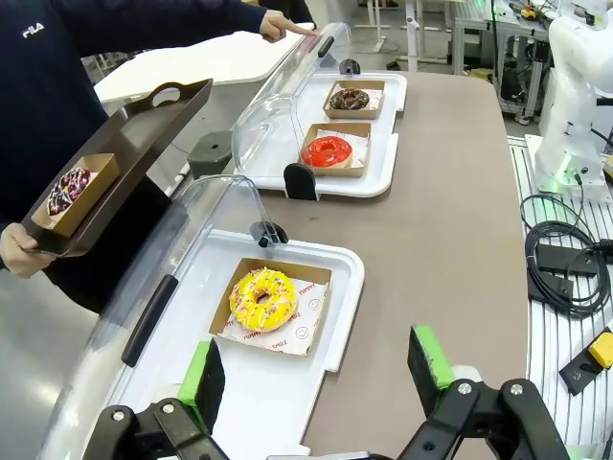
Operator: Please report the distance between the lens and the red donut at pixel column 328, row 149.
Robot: approximately 0.655 m
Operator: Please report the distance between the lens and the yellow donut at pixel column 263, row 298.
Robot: approximately 0.484 m
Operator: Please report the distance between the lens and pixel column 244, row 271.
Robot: approximately 0.515 m
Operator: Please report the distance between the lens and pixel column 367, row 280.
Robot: approximately 0.497 m
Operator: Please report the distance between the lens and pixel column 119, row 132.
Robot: approximately 0.597 m
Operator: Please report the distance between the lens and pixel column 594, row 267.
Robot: approximately 0.546 m
